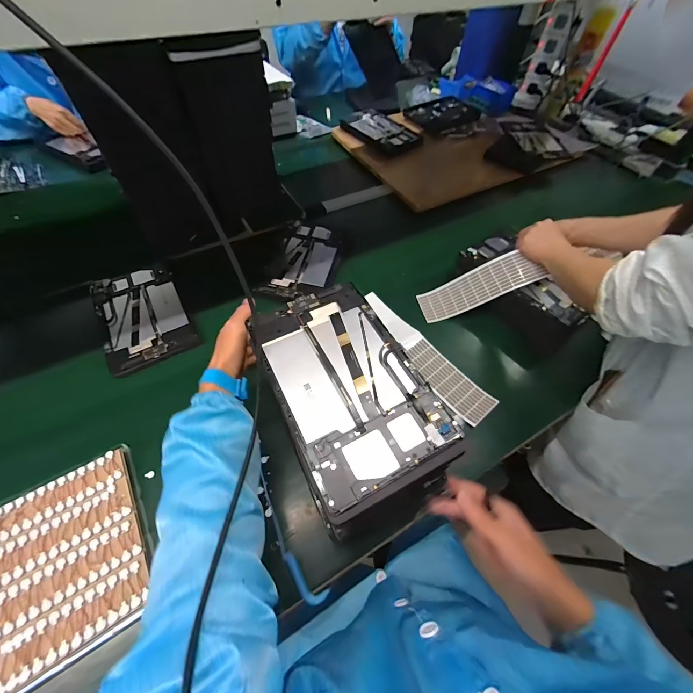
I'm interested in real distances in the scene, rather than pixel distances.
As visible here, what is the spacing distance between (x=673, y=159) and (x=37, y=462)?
1.837 metres

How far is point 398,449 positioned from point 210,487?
7.23 inches

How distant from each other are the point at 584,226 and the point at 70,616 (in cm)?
104.6

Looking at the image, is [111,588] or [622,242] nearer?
[111,588]

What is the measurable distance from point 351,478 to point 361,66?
1.557 metres

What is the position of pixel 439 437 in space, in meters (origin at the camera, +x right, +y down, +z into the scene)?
(0.092, 0.090, 0.301)

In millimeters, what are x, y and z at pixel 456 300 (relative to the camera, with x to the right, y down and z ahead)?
(223, -94, 619)

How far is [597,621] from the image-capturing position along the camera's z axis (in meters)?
0.287

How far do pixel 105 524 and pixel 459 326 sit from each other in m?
0.646

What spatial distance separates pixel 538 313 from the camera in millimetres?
558

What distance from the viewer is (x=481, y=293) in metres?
0.597

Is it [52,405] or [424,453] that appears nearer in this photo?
[424,453]

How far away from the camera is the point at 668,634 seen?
616mm

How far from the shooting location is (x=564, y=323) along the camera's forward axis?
1.741 ft

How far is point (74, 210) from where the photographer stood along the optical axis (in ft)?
2.789

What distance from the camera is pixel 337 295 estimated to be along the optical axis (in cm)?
39.9

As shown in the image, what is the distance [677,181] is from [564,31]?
65.7 centimetres

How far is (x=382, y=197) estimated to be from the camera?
86.8cm

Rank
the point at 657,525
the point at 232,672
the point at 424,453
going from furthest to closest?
the point at 657,525 > the point at 424,453 > the point at 232,672

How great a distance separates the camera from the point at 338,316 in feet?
1.256

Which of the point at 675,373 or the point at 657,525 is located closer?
the point at 675,373

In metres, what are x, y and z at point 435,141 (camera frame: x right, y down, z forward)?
(0.312, -0.714, 1.060)

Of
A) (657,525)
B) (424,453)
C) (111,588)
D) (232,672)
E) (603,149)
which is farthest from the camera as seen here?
(603,149)
